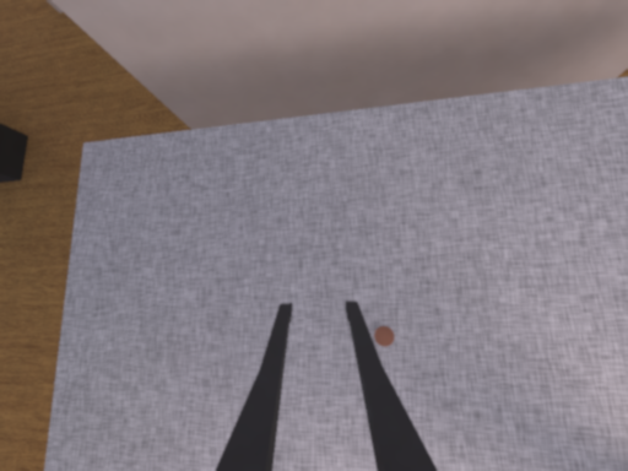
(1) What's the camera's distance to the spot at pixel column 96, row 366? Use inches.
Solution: 16.7 in or so.
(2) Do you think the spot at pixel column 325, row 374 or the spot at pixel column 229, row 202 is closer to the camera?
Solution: The spot at pixel column 325, row 374, it seems.
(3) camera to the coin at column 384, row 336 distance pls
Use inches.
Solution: It's roughly 14.4 in from the lens.
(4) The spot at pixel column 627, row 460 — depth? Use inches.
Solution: The depth is 12.1 in.
